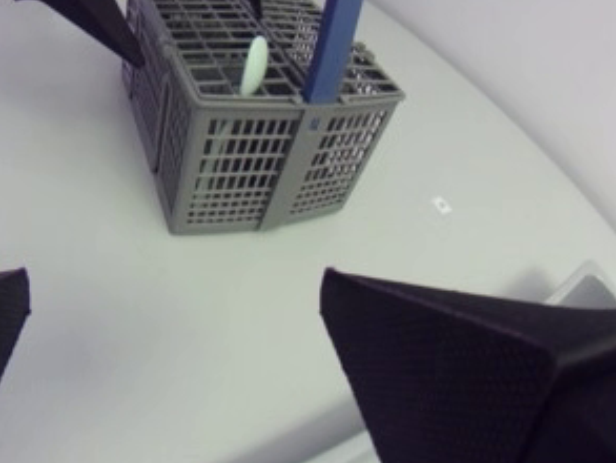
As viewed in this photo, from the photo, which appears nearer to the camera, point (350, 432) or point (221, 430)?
point (221, 430)

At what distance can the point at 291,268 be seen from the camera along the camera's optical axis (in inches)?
13.42

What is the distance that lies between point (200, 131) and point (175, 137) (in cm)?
4.3

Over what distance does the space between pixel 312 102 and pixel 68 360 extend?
0.664 feet

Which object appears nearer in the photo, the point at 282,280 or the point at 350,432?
the point at 350,432

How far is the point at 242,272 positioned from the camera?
325 millimetres

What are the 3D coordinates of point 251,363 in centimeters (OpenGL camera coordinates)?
(-3.1, -8.0, -28.4)

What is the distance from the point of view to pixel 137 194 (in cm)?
33.6

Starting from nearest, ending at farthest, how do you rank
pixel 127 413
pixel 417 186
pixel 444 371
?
pixel 444 371
pixel 127 413
pixel 417 186

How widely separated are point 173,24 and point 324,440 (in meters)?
0.280

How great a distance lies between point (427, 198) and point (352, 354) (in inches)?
14.17

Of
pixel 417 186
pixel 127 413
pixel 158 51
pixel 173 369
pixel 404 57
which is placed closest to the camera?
pixel 127 413

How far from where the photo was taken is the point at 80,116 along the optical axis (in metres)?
0.369

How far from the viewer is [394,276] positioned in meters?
0.368

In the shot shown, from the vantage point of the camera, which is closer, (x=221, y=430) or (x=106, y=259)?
(x=221, y=430)

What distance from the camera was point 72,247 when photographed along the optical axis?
0.289m

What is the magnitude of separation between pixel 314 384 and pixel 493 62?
0.549 meters

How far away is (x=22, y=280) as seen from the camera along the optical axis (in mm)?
98

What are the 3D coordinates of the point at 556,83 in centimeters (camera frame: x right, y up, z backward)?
(34.9, 17.9, -56.8)

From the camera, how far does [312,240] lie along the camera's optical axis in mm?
364

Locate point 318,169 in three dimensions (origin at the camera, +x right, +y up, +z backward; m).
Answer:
(0.007, 0.042, -0.325)

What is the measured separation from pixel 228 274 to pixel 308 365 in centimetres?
8.2

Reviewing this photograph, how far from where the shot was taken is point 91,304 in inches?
10.60
